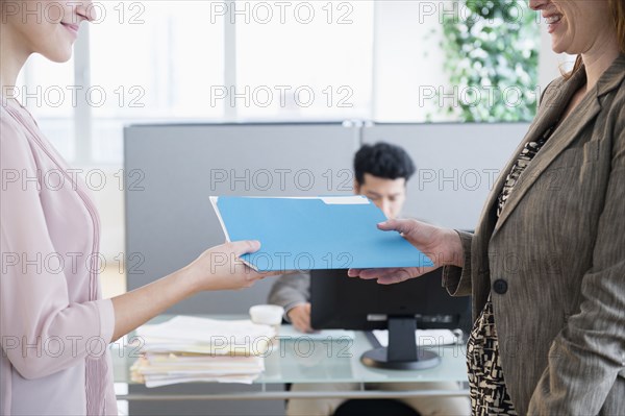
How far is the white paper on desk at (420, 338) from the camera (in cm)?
248.4
